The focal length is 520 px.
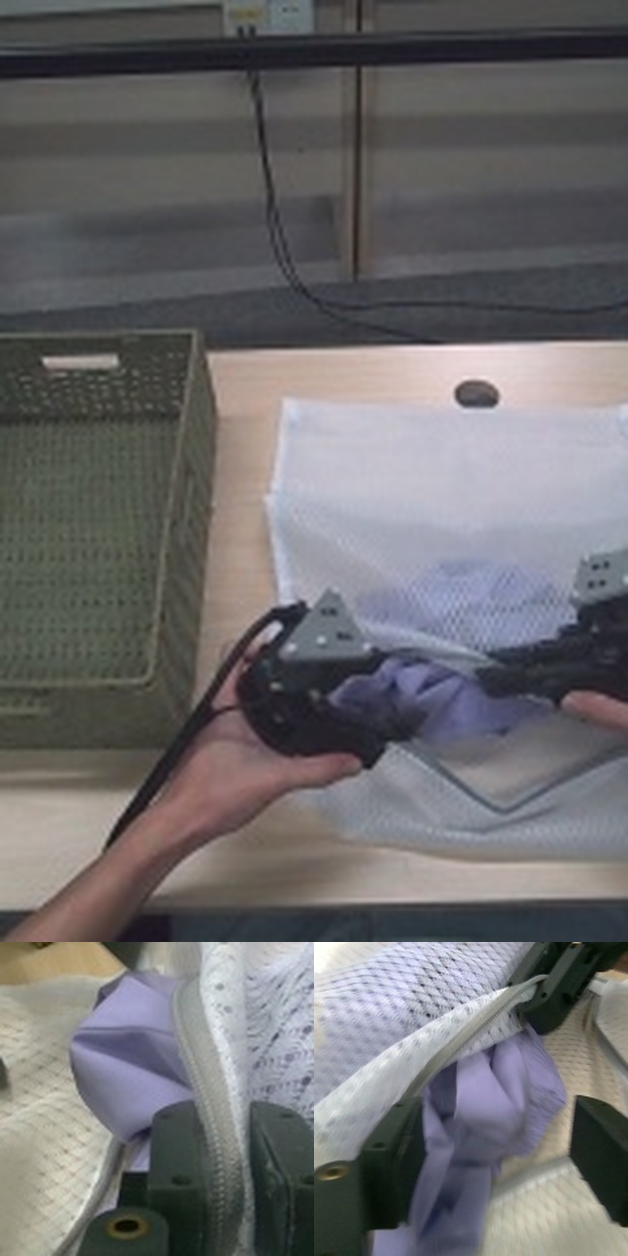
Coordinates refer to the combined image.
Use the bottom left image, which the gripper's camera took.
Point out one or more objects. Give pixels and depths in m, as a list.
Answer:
- garment (134,1047): 0.138 m

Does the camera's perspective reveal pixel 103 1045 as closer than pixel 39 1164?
Yes

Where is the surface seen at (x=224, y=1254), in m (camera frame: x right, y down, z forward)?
(0.012, 0.026, 0.087)

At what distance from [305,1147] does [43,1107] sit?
0.487 ft

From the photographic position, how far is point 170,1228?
0.238 feet

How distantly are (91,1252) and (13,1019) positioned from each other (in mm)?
199

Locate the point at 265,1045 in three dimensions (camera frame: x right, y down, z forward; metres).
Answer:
(0.032, -0.016, 0.153)

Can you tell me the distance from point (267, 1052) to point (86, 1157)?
0.083m

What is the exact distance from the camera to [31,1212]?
0.631ft

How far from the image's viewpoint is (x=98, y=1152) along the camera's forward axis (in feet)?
0.642

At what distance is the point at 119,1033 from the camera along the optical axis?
13.8 cm

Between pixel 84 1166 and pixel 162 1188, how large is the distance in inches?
4.91

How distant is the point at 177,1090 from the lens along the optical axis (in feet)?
0.434

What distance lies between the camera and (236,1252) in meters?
0.087

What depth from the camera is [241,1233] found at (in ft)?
0.287

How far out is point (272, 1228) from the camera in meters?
0.079

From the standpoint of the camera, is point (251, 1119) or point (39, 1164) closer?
point (251, 1119)
